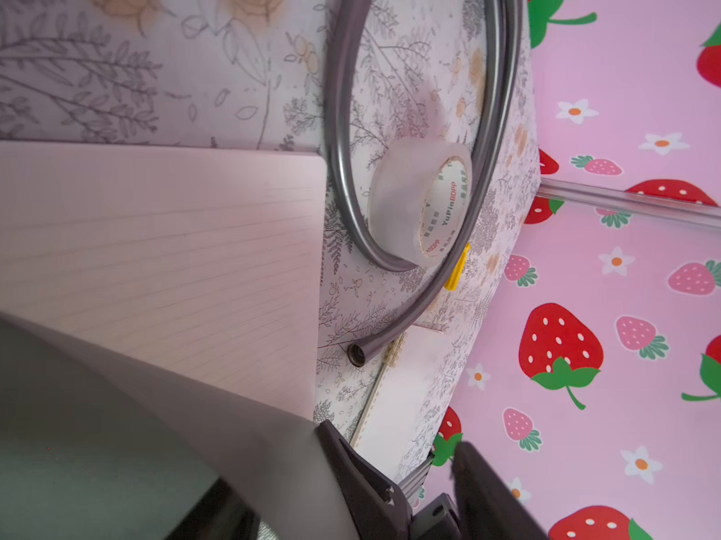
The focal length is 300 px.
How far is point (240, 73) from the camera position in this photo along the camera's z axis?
0.147 meters

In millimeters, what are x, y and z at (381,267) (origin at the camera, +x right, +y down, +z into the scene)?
(19, -1, 274)

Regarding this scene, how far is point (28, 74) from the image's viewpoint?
10.0 cm

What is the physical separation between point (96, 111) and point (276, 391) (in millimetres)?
188

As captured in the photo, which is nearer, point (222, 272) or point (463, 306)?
point (222, 272)

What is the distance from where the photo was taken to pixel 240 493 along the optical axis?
67 millimetres

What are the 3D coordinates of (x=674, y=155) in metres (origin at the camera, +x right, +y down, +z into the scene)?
(0.533, -0.182, 0.507)

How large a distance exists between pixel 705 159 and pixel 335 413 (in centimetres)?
69.1

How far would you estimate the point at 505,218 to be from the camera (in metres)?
0.583

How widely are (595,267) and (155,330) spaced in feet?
2.713

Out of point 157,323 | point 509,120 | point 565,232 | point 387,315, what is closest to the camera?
point 157,323

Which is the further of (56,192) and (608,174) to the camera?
(608,174)

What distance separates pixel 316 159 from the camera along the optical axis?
0.195 meters

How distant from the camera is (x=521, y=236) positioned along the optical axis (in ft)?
2.533

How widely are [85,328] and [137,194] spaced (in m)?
0.058

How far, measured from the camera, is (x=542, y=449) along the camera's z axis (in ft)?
2.156

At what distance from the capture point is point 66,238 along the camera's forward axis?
118mm

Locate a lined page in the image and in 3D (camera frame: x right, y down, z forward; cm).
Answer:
(132, 243), at (-9.9, -1.1, 13.4)
